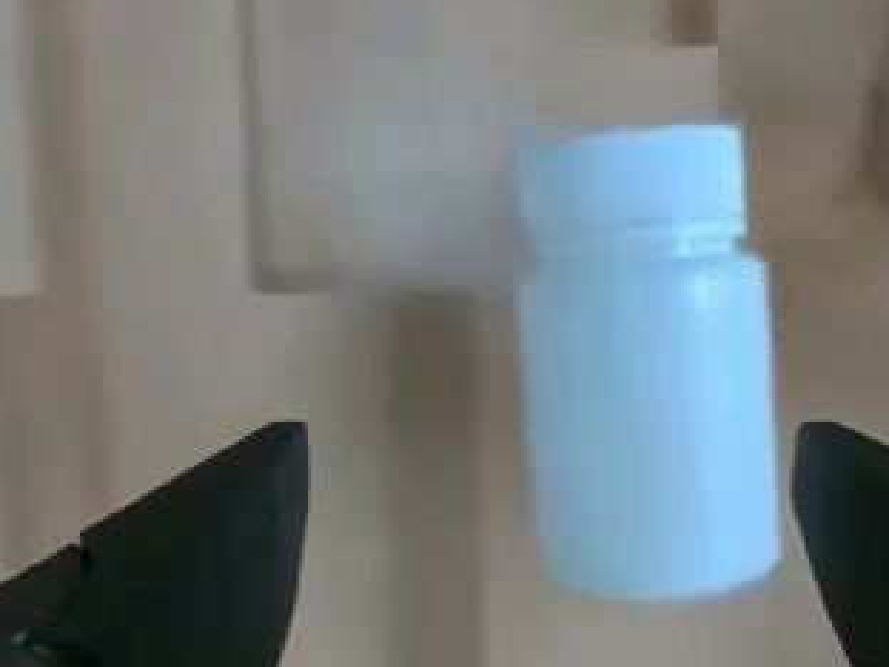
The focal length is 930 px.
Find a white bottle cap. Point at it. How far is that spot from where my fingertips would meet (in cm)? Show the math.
Where the fingertips would meet: at (575, 472), depth ≈ 10.9 cm
White bottle cap: at (645, 175), depth ≈ 13.2 cm
Forward = object depth - fingertip depth = 13.2 - 10.9 = 2.3 cm
Right of the fingertips ≈ 1.2 cm
Down from the fingertips ≈ -3.8 cm
Distance = sqrt(forward^2 + right^2 + down^2) = sqrt(2.3^2 + 1.2^2 + (-3.8)^2) = 4.6 cm
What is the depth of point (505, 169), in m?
0.174
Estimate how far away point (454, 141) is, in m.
0.174
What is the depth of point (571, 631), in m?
0.180
